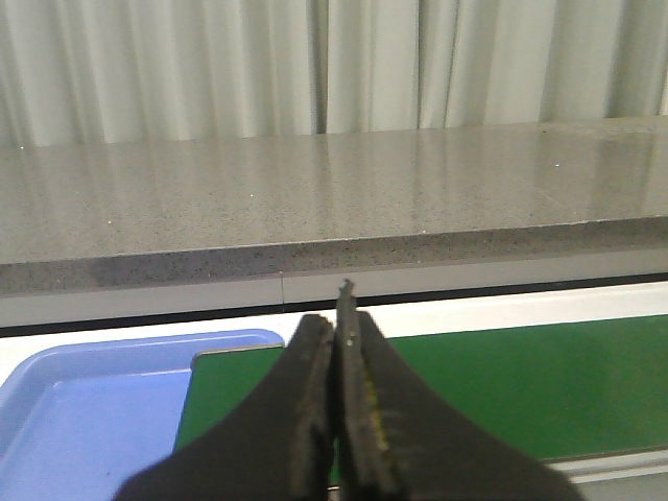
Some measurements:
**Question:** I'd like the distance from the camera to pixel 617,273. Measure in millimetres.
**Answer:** 670 millimetres

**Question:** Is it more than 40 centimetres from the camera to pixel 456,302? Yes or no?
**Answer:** yes

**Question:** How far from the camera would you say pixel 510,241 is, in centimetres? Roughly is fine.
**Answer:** 63 centimetres

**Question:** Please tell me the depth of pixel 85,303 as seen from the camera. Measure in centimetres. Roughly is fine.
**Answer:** 62 centimetres

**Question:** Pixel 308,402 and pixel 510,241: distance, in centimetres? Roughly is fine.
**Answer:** 60 centimetres

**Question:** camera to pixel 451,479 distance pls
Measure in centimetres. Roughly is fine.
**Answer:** 6 centimetres

